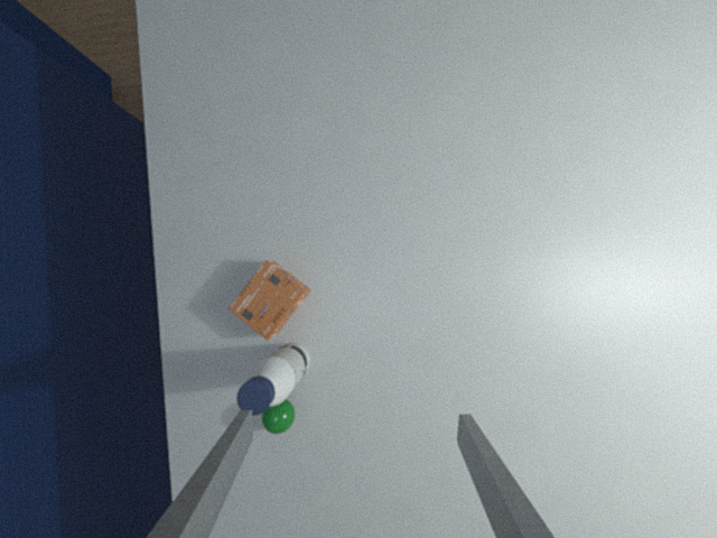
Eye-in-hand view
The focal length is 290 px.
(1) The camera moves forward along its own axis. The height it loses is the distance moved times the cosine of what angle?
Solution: about 4 deg
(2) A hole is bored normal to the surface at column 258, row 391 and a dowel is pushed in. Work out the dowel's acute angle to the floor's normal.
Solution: about 0 deg
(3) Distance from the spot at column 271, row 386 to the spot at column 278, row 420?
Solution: about 0.105 meters
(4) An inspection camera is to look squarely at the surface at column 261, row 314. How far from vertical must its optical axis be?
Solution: about 0 deg
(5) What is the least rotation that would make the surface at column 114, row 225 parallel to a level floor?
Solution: about 90 deg
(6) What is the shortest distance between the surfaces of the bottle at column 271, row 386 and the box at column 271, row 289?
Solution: about 0.015 meters
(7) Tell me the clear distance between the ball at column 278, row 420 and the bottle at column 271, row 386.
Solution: about 0.020 meters
